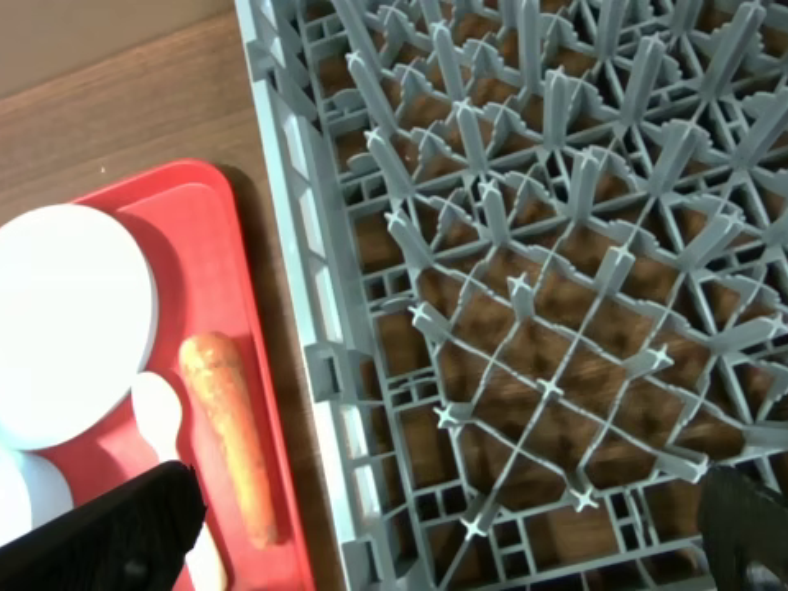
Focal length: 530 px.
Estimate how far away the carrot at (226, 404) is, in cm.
34.2
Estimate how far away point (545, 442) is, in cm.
32.7
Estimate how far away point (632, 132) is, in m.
0.346
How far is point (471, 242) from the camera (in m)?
0.359
